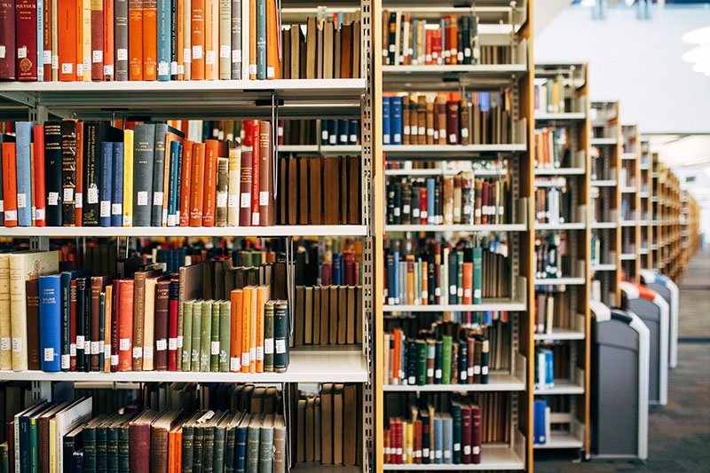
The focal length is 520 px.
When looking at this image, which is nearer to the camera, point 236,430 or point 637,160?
point 236,430

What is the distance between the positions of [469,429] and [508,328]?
640 millimetres

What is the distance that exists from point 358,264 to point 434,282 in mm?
493

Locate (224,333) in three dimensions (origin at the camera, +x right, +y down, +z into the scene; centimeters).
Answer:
(-41, 30, 161)

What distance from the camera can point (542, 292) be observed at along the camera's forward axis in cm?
377

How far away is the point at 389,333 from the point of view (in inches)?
116

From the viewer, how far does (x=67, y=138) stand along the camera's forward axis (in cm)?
161

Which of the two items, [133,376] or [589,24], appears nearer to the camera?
[133,376]

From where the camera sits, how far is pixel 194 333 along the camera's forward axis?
1.61 meters

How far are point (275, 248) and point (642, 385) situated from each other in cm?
265

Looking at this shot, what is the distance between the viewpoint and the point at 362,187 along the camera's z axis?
1734mm

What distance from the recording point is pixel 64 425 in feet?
5.29

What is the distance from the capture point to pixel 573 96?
3840 millimetres

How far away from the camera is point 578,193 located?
3742 millimetres

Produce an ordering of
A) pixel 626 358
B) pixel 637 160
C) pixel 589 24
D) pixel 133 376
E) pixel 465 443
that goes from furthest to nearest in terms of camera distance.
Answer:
pixel 589 24, pixel 637 160, pixel 626 358, pixel 465 443, pixel 133 376

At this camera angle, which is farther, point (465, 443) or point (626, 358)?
point (626, 358)

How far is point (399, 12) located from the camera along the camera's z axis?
3129 millimetres

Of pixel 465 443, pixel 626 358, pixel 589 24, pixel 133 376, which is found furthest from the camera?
pixel 589 24

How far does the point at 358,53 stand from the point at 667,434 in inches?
153

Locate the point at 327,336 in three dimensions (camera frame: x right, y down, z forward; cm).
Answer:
(-11, 38, 196)

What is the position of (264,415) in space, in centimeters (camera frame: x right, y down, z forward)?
(-30, 59, 170)

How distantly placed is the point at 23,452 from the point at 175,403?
18.0 inches

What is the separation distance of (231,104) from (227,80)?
26 cm
